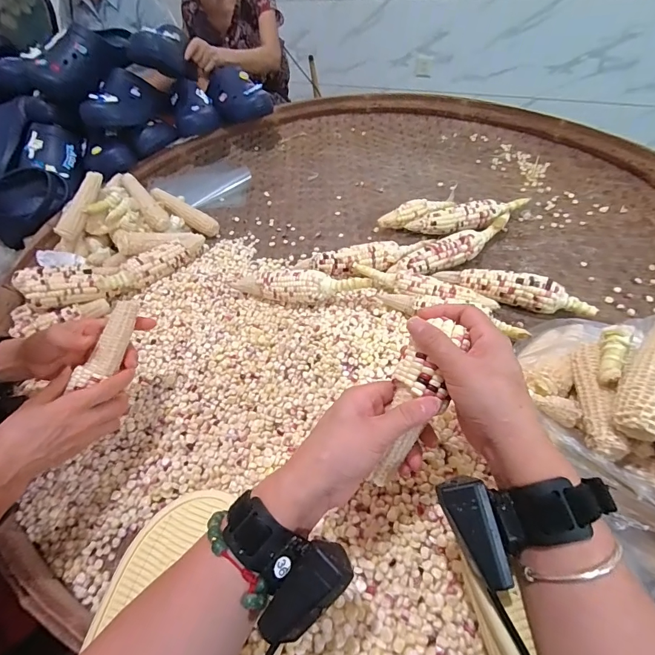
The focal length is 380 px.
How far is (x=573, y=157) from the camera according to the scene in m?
0.830

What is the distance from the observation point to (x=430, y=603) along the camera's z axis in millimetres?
336

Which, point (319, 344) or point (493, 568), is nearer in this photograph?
point (493, 568)

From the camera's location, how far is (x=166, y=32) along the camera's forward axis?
0.895m

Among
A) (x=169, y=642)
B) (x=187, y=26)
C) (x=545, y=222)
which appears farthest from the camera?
(x=187, y=26)

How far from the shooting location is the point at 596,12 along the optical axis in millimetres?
1633

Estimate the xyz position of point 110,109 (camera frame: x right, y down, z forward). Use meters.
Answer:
(-0.505, -0.506, 0.885)

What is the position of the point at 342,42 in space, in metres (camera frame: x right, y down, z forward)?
(0.085, -1.628, 2.175)

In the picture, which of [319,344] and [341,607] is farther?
[319,344]

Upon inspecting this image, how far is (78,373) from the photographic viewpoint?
407 millimetres

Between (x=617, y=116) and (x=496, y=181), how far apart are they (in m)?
1.620

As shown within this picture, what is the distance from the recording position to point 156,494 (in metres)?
0.434

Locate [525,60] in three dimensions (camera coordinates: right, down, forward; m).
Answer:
(0.977, -1.314, 1.875)

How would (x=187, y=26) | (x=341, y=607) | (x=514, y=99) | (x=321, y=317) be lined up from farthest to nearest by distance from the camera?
(x=514, y=99)
(x=187, y=26)
(x=321, y=317)
(x=341, y=607)

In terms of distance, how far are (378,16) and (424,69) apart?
1.181 ft

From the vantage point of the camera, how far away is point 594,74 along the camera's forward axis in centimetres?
178.4

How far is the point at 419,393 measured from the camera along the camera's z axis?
31.1 cm

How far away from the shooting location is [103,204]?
2.396ft

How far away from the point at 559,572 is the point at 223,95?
1.151 metres

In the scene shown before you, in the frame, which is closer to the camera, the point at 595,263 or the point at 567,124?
the point at 595,263

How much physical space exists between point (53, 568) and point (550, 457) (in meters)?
0.505

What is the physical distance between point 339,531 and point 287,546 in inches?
4.99

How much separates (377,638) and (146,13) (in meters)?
2.049
